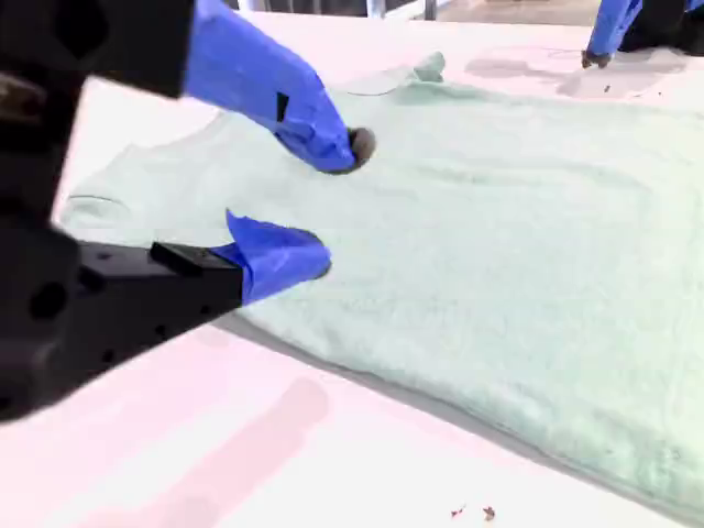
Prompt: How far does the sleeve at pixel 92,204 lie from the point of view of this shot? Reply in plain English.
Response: The sleeve at pixel 92,204 is at a depth of 40.2 cm.

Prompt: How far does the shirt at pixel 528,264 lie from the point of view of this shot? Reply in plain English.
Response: The shirt at pixel 528,264 is at a depth of 29.5 cm.

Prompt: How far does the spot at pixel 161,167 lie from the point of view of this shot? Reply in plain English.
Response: The spot at pixel 161,167 is at a depth of 45.0 cm.

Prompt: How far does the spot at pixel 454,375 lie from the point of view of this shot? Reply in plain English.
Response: The spot at pixel 454,375 is at a depth of 24.0 cm.

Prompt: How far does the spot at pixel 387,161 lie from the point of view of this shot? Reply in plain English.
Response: The spot at pixel 387,161 is at a depth of 40.9 cm.

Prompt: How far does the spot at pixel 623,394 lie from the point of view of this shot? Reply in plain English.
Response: The spot at pixel 623,394 is at a depth of 22.2 cm.

